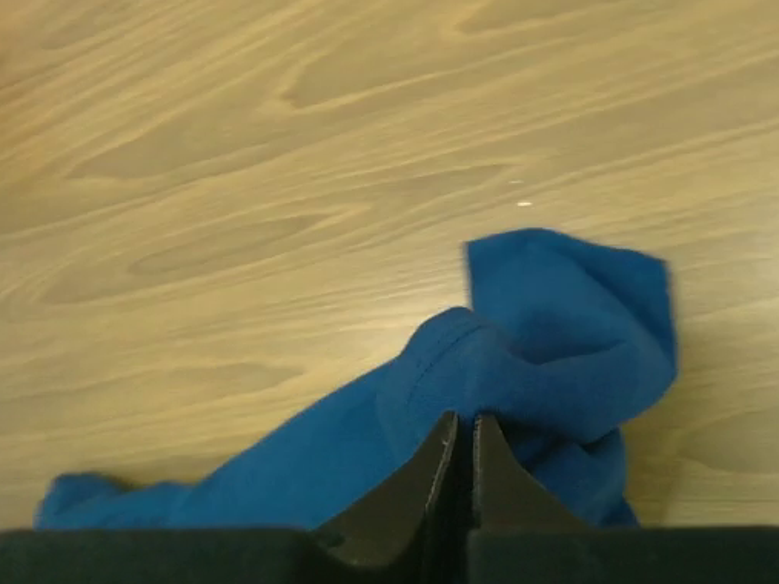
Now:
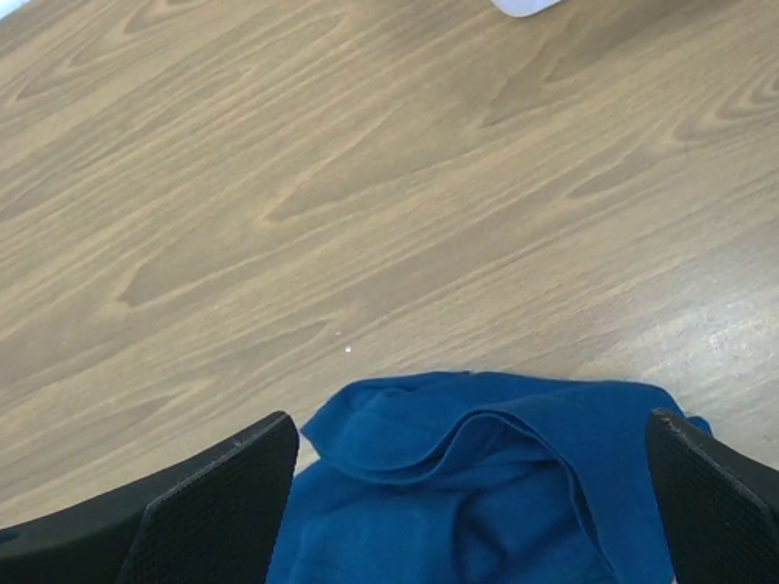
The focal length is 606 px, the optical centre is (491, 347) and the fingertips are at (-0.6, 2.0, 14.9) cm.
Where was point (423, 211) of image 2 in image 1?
[646, 50]
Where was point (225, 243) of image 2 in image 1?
[402, 51]
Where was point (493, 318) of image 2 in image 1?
[706, 202]
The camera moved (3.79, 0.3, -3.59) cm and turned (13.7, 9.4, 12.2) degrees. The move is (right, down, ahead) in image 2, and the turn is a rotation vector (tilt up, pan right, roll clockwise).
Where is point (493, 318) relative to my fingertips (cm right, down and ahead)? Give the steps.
Same point in image 1: (706, 202)
Lens distortion: small
Without the rotation = (706, 202) rotated by (-13.7, -9.4, -12.2) degrees = (577, 323)
Parallax in x = 577 − 493 = 84 px
Pixels from centre = 577 − 491 = 86 px
Depth = (focal length × move right − pixels from centre × move ahead) / parallax = (606 × 3.79 − 86 × (-3.59)) / 84 = (2296.74 − (-308.74)) / 84 = 2605.48 / 84 = 31.0 cm
Right of the camera = (x − centre x) × depth / focal length = (493 − 491) × 31.0 / 606 = 0.1 cm
Down from the camera = (y − centre y) × depth / focal length = (318 − 347) × 31.0 / 606 = -1.5 cm
From the fingertips = (right, down, depth) − fingertips = (0.1, -1.5, 31.0) − (-0.6, 2.0, 14.9) = (0.7, -3.5, 16.1) cm
Between the fingers? no
